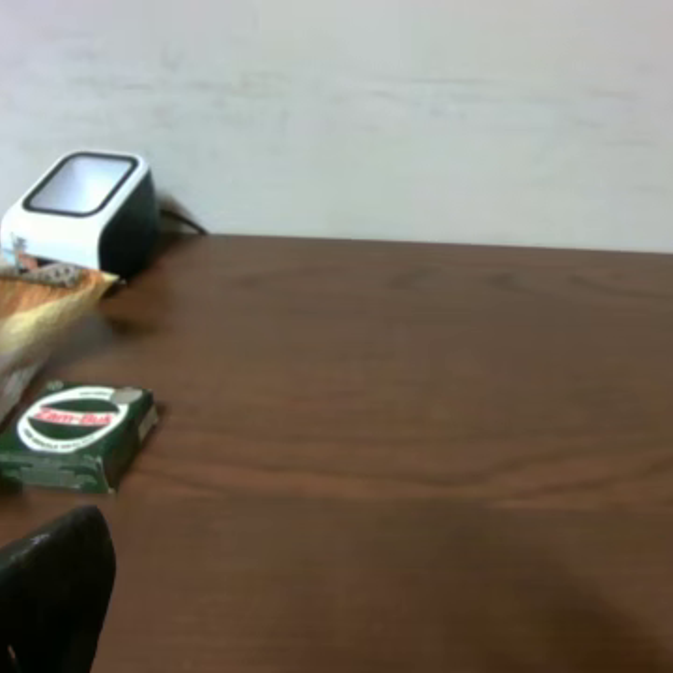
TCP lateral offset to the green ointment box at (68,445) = 0.177 m left.
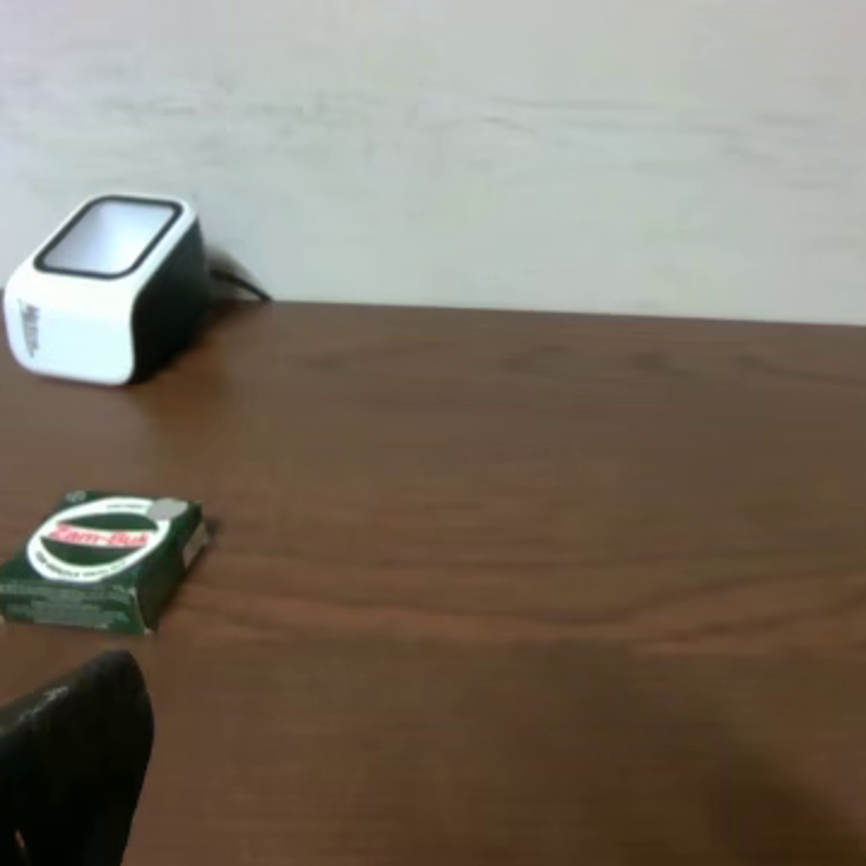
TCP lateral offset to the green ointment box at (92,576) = 0.176 m left.
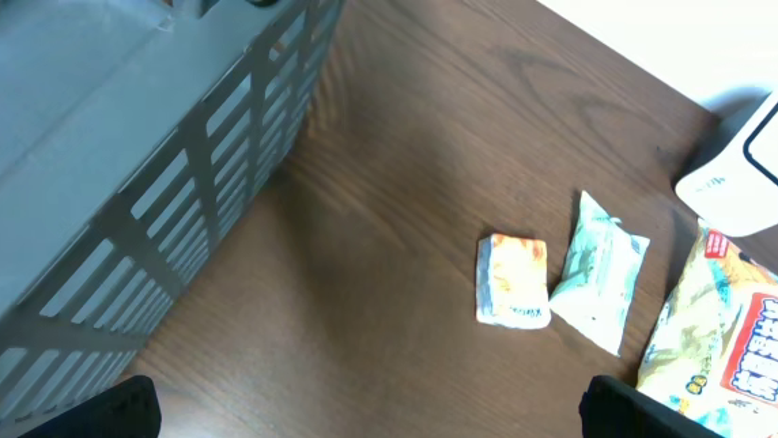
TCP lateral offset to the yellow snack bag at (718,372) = 0.280 m right.
